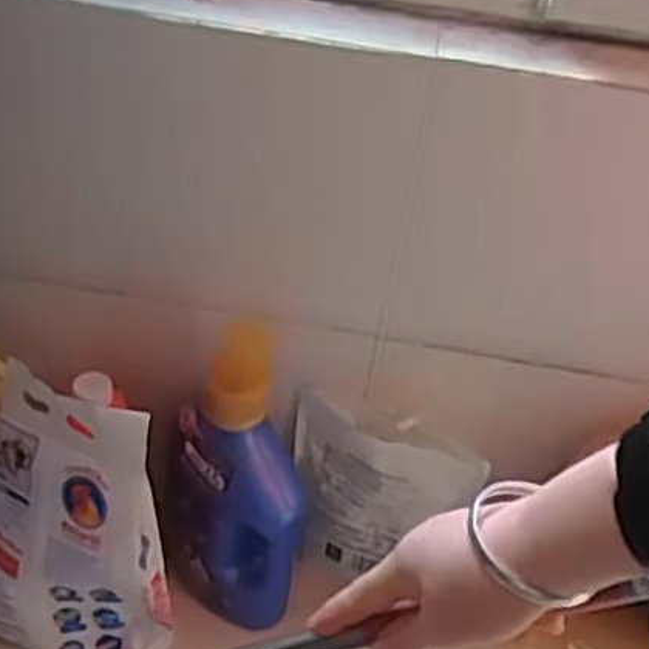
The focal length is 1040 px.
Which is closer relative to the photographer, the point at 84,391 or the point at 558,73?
the point at 558,73

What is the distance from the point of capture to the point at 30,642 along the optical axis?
3.090 ft

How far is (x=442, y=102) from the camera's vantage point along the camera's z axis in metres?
0.81

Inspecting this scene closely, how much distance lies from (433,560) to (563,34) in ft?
1.57

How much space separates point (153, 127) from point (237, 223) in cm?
11.0

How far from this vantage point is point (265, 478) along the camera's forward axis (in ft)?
2.99

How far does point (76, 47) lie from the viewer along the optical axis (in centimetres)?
81.4

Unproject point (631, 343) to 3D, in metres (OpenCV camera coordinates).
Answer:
(0.270, 0.018, 0.931)

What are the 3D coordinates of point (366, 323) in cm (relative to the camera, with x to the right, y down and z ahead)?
(3.8, 0.0, 94.2)

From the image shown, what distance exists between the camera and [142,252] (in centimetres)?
93.6

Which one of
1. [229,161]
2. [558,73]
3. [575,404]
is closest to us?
[558,73]

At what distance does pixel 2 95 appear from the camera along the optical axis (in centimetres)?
85.0

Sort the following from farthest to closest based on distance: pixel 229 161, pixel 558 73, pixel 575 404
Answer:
pixel 575 404
pixel 229 161
pixel 558 73

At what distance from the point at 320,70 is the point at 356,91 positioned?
0.03 metres

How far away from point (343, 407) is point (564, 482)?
0.54 meters

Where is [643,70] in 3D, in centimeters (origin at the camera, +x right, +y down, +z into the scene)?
(22.9, -18.2, 77.5)

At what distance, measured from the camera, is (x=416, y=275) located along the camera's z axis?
3.009ft

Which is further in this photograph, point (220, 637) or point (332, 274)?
point (220, 637)

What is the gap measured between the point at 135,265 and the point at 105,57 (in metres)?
0.20

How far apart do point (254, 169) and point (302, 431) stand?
0.858 ft

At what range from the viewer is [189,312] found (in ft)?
3.17

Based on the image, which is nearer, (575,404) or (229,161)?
(229,161)

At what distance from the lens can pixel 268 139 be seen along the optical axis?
859 millimetres
